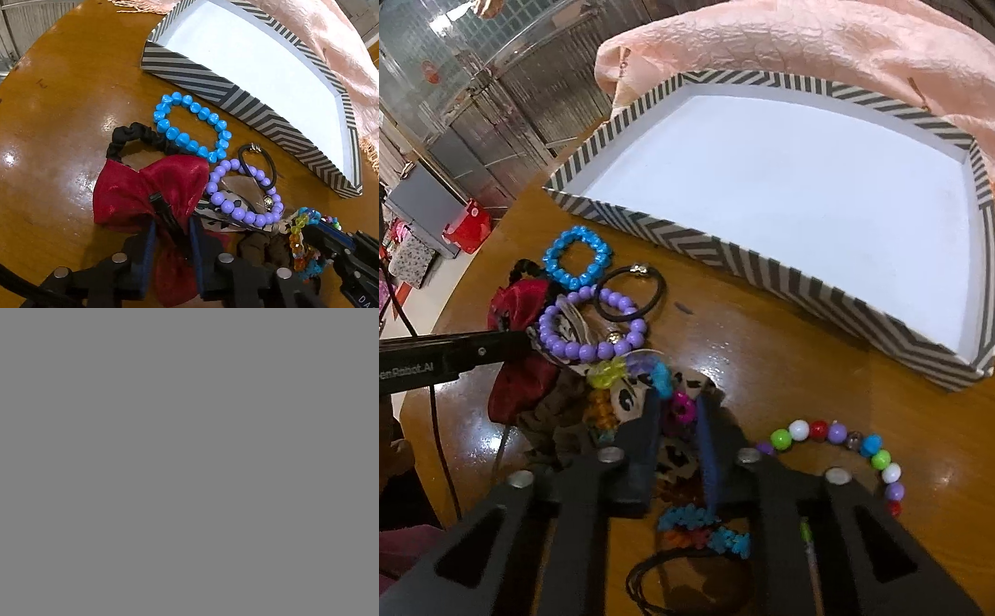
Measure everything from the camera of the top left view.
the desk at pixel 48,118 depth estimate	0.120 metres
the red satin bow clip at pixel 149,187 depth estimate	0.109 metres
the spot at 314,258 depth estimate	0.151 metres
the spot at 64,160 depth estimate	0.116 metres
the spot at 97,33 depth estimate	0.164 metres
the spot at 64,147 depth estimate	0.119 metres
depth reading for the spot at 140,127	0.130 metres
